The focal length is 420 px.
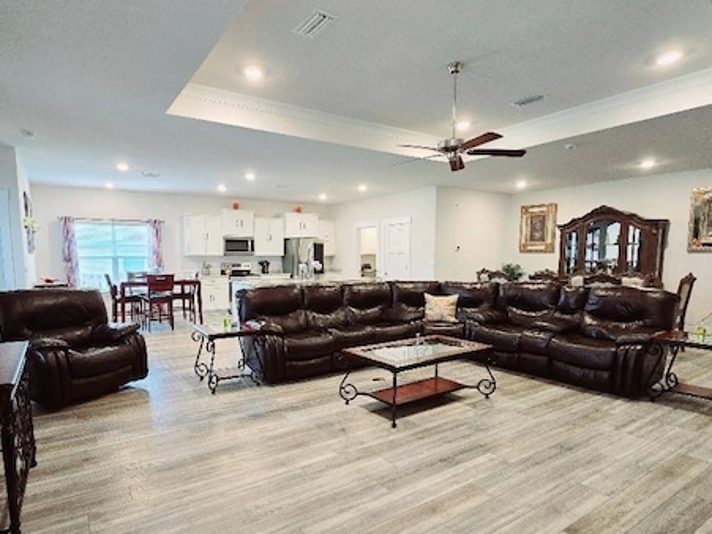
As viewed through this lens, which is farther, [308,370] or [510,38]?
[308,370]

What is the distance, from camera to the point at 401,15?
3.21 meters

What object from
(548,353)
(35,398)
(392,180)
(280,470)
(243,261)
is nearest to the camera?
(280,470)

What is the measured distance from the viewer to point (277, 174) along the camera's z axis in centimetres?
740

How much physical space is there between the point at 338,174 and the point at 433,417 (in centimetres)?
499

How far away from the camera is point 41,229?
7.92 meters

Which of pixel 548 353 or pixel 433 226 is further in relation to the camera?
pixel 433 226

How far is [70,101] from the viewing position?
3.93 m

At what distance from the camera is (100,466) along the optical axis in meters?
2.50

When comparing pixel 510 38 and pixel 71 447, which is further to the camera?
pixel 510 38

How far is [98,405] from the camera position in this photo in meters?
3.58

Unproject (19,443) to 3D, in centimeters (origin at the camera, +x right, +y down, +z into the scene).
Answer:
(-195, 102, 220)

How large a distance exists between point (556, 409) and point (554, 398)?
1.06 feet

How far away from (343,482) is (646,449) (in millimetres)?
2153

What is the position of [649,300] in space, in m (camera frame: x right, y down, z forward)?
(2.99, 0.38, 4.57)

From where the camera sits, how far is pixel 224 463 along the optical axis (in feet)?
8.53

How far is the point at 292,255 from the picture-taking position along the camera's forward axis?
34.2 feet

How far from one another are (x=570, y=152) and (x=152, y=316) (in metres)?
7.48

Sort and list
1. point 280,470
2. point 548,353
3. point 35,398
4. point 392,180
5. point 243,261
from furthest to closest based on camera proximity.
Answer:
point 243,261
point 392,180
point 548,353
point 35,398
point 280,470

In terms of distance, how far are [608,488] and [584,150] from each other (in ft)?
15.8

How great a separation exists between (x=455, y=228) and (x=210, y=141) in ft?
17.9

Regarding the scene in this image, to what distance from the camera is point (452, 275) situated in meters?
9.05

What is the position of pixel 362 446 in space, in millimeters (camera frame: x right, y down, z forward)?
(36, 1281, 2895)
